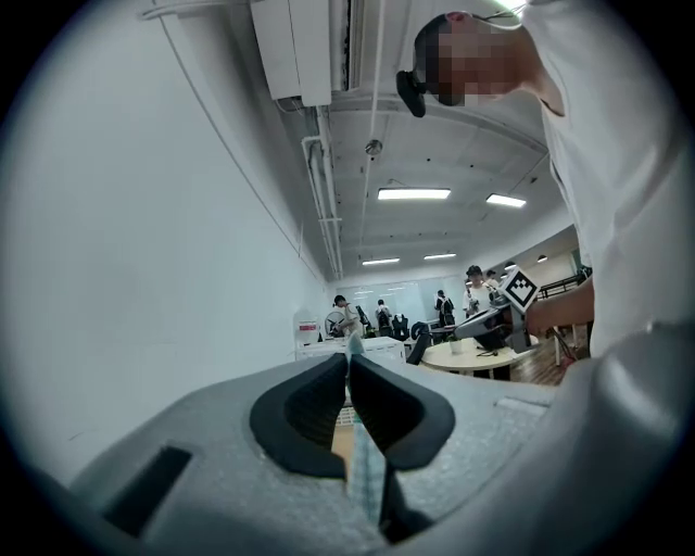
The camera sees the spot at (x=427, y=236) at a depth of 5.3 m.
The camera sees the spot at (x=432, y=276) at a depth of 5.2 m.
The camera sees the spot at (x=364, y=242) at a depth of 5.5 m.
